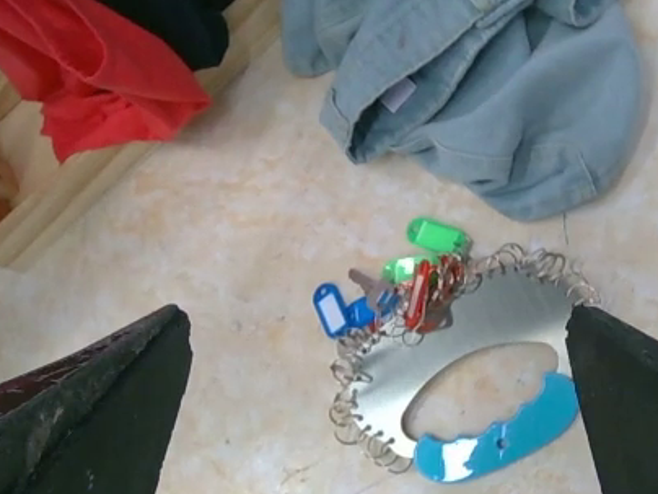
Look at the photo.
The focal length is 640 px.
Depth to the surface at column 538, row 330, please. Roughly 41.2cm from the viewpoint.
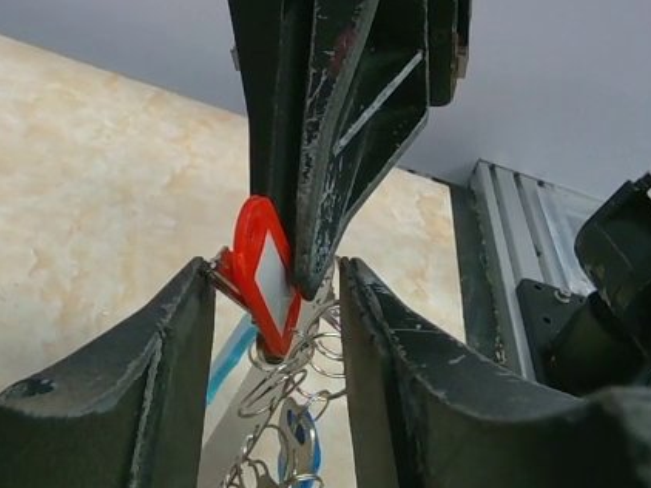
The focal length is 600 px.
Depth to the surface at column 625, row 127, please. Roughly 67.0cm from the viewpoint.
